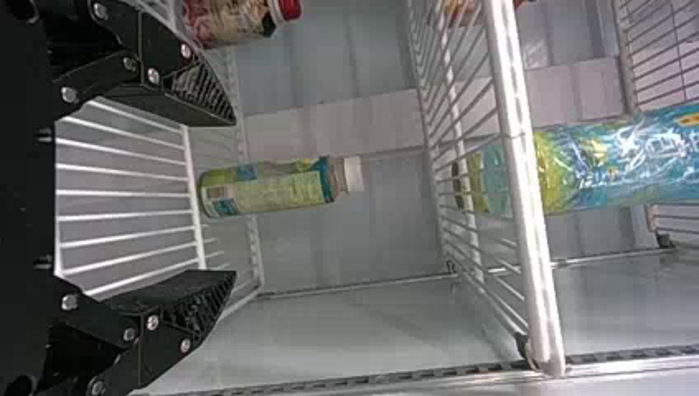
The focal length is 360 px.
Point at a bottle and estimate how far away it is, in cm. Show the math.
Position in the image: (258, 187)
Edges: (201, 194), (361, 175)
Span in the image = sqrt((361 - 201)^2 + (194 - 175)^2) = 161 px
Actual span ≈ 17.4 cm
Distance = focal length * actual span / span in the image = 360 * 17.4 / 161 = 38.9 cm
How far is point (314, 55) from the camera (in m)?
0.552
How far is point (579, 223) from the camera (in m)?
0.505
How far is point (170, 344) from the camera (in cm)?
13.3
